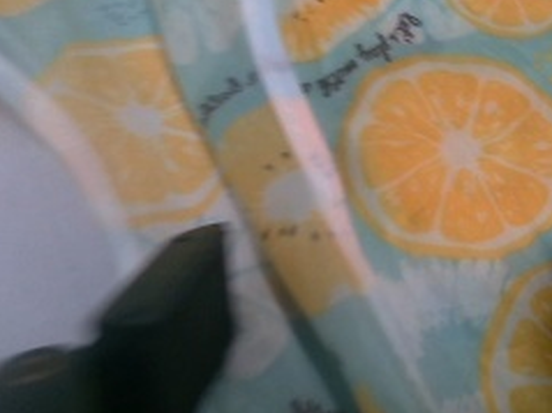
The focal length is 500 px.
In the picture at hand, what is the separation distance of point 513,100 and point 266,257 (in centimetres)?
6.9

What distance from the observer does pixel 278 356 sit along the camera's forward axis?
99 millimetres

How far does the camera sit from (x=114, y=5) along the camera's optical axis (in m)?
0.141

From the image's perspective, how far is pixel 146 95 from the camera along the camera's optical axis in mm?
129

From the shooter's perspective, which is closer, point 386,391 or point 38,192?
point 386,391

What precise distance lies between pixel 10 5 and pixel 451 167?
11.1cm

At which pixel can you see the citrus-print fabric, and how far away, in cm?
[458,148], 11.0 cm

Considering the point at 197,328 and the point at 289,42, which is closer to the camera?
the point at 197,328

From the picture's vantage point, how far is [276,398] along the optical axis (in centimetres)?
9.6

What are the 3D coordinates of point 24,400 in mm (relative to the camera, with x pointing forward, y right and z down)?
(59, -27, 21)

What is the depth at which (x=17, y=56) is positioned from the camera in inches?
5.08

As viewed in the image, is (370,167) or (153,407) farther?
(370,167)

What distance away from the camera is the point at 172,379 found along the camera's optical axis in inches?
2.69

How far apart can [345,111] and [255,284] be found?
0.151 ft

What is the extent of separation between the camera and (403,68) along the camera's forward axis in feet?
0.398

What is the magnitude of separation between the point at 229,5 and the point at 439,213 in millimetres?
78

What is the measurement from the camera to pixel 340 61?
0.410 ft

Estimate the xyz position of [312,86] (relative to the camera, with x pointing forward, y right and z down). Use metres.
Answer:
(0.124, 0.009, -0.029)
